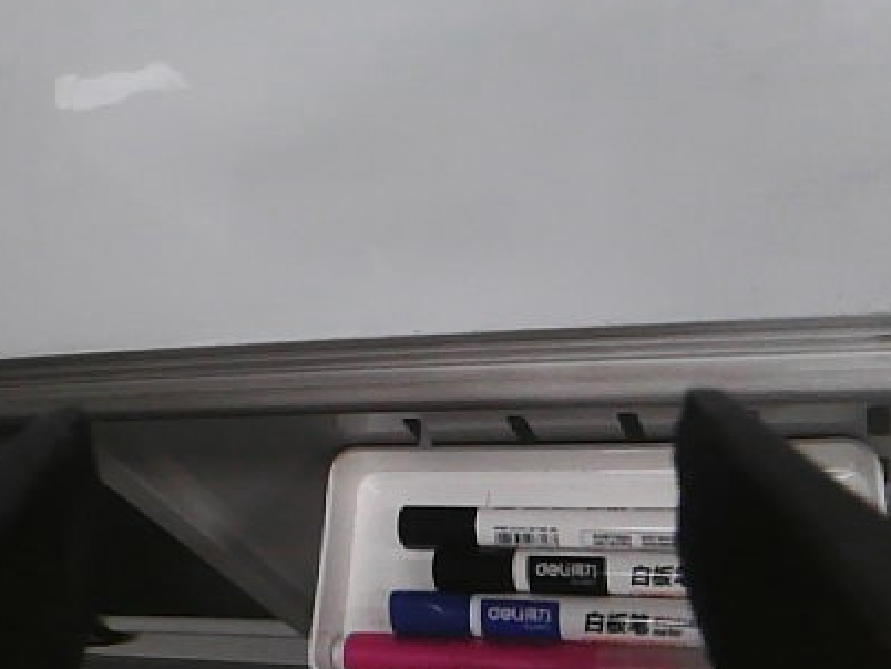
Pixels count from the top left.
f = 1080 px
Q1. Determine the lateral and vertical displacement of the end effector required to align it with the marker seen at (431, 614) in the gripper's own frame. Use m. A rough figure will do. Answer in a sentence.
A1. It's 0.02 meters to the right and 0.21 meters down.

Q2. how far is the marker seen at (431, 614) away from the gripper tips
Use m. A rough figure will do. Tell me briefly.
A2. Around 0.30 meters, I'd say.

